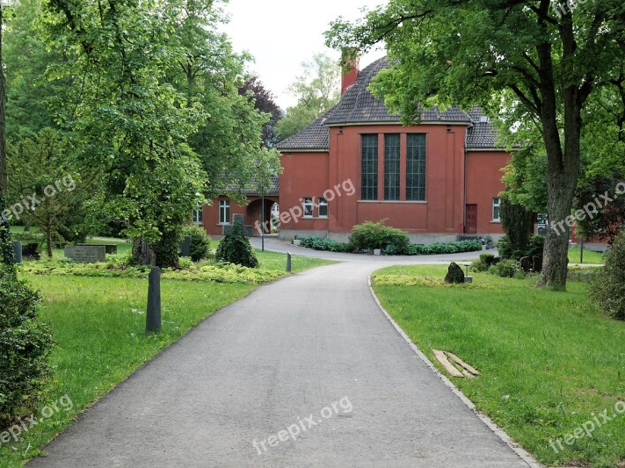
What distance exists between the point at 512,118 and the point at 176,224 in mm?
15809

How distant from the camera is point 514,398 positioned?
754 cm

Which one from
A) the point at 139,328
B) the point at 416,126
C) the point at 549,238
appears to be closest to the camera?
the point at 139,328

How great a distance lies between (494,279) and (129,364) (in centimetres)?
1940

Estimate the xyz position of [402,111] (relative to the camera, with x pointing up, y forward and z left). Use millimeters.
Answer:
(4301, 23632, -3156)

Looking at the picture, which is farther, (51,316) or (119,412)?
(51,316)

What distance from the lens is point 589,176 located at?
29.5m

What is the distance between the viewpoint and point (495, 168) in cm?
4953

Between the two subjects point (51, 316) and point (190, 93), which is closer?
point (51, 316)

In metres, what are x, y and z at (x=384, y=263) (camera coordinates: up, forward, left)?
(-1.64, 36.90, -3.96)

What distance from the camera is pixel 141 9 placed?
1426 cm

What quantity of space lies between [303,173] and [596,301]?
37953mm

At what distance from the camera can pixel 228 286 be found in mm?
20224

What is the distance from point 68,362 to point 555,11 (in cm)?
1753

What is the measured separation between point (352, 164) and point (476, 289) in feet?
94.1

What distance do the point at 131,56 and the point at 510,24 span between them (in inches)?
412

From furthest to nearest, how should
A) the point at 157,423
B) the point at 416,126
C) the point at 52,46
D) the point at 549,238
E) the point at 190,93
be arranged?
1. the point at 416,126
2. the point at 190,93
3. the point at 549,238
4. the point at 52,46
5. the point at 157,423

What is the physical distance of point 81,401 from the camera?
7.27m

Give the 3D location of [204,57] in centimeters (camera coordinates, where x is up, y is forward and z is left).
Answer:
(910, 3477, 557)

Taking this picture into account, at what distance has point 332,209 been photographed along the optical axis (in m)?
50.1

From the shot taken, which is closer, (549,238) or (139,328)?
(139,328)

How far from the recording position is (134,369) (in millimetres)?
9015

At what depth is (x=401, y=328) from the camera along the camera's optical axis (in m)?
13.1
